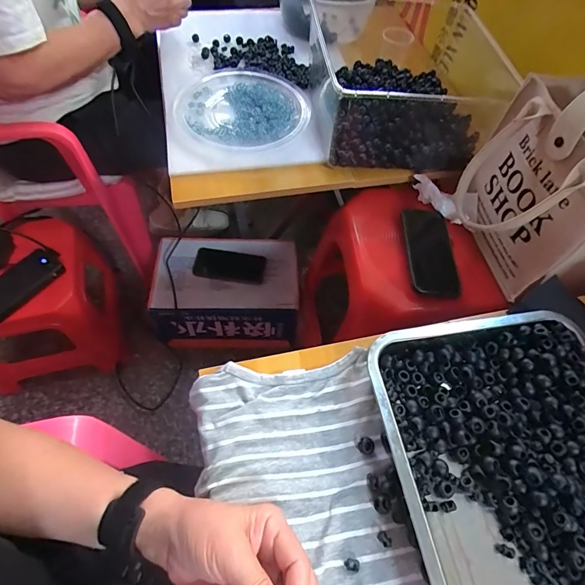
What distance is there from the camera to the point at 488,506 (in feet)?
1.154

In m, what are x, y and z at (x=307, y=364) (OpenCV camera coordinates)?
(0.017, 0.079, 0.413)

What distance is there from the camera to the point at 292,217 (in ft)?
3.118

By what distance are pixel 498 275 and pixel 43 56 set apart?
29.98 inches

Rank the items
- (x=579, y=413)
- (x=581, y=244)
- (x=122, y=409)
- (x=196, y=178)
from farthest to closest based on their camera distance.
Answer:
(x=122, y=409), (x=196, y=178), (x=581, y=244), (x=579, y=413)

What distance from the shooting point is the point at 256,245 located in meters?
0.905

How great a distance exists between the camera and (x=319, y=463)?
0.364m

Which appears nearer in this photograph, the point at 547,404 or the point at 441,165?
the point at 547,404

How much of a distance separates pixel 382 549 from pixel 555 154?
480mm

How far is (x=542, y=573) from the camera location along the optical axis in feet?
1.059

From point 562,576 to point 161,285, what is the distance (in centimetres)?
78.1

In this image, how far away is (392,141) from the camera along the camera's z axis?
2.026ft

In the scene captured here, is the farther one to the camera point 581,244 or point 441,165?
point 441,165

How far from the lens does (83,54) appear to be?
587 millimetres

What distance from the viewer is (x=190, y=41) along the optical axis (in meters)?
0.776

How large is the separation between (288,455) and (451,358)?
0.200 meters

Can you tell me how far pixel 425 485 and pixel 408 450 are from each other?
0.107ft

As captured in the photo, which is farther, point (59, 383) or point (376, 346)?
point (59, 383)

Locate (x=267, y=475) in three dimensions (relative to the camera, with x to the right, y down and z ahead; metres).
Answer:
(-0.024, 0.173, 0.354)

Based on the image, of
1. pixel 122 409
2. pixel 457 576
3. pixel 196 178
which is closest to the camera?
pixel 457 576

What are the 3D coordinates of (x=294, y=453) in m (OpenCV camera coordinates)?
(0.002, 0.158, 0.366)

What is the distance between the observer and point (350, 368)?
0.412m

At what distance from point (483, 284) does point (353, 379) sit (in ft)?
1.041
